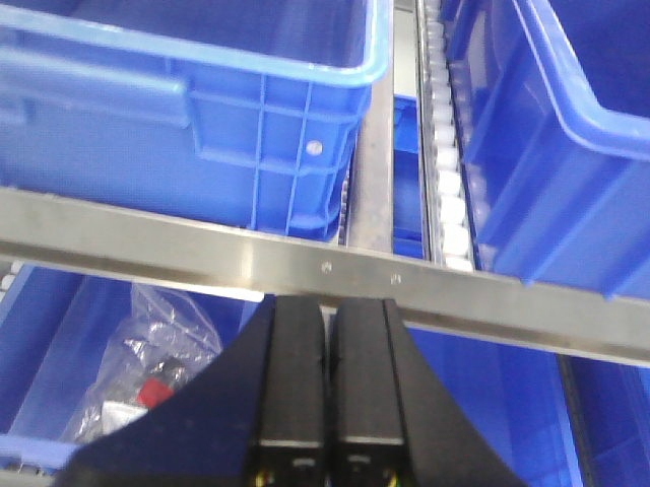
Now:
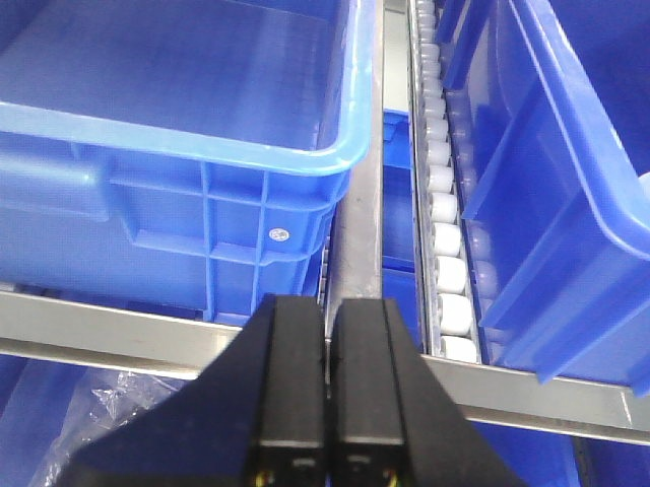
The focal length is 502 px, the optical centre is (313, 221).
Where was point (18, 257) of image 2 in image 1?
[102, 171]
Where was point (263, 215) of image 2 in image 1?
[304, 126]
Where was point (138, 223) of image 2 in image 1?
[204, 138]
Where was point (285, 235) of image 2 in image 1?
[319, 149]
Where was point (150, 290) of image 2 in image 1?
[204, 205]
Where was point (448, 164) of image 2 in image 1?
[451, 123]
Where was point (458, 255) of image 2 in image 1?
[458, 195]
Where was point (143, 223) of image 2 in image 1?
[209, 138]
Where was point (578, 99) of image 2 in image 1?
[552, 41]
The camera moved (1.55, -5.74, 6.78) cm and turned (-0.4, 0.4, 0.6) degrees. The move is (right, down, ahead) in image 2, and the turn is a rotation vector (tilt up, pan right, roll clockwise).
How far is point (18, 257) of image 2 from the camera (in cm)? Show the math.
In image 1: (102, 171)
Lens distortion: small
With the camera's turn undone = (102, 171) rotated by (0.4, -0.4, -0.6) degrees = (97, 170)
Disparity in y = 170 - 257 = -87 px
Pixels from centre = 170 - 221 = -51 px
Depth = (focal length × move down - pixels from centre × move ahead) / disparity = (502 × (-5.74) - (-51) × 6.78) / (-87) = (-2881.48 - (-345.78)) / (-87) = -2535.7 / (-87) = 29.1 cm
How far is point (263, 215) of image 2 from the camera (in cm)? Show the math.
In image 1: (304, 126)
Lens distortion: small
With the camera's turn undone = (304, 126) rotated by (0.4, -0.4, -0.6) degrees = (299, 122)
Disparity in y = 122 - 215 = -93 px
Pixels from centre = 122 - 221 = -99 px
Depth = (focal length × move down - pixels from centre × move ahead) / disparity = (502 × (-5.74) - (-99) × 6.78) / (-93) = (-2881.48 - (-671.22)) / (-93) = -2210.26 / (-93) = 23.8 cm
